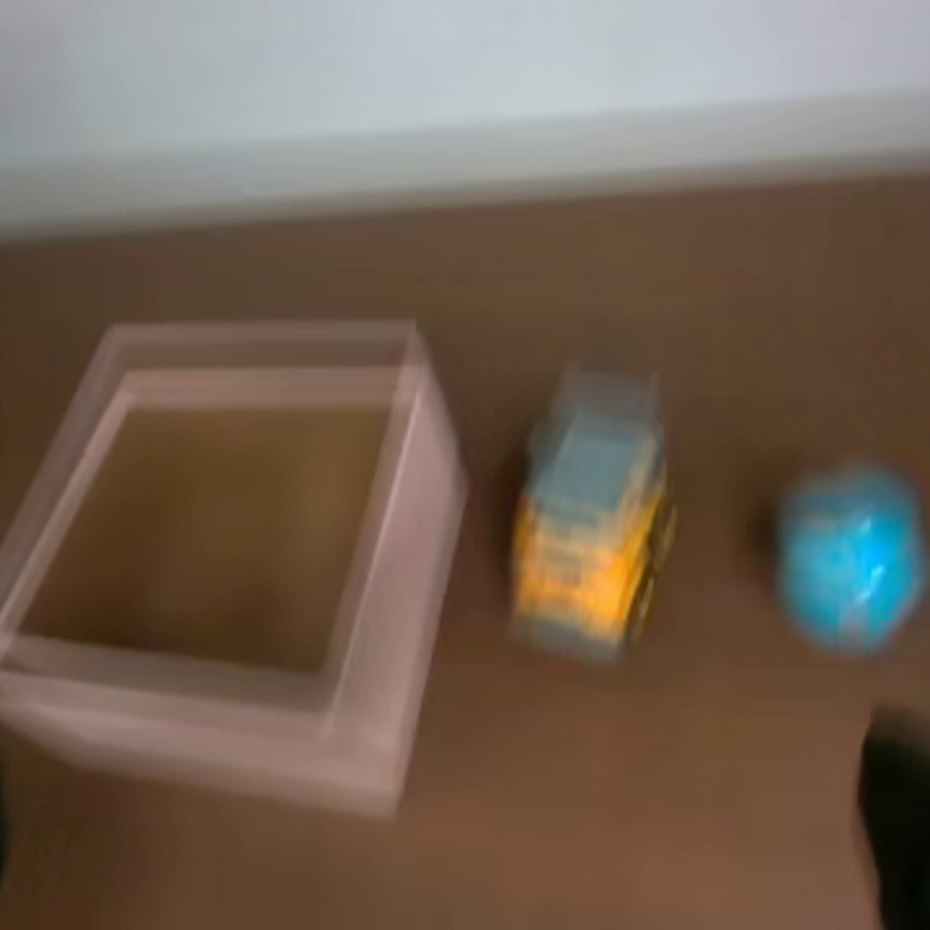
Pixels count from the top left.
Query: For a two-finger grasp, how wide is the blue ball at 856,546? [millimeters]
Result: Approximately 61 mm
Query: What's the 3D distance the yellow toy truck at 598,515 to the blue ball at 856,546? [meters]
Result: Approximately 0.109 m
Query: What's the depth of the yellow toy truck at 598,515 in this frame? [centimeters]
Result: Approximately 38.6 cm
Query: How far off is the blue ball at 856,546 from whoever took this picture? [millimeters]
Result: Approximately 358 mm
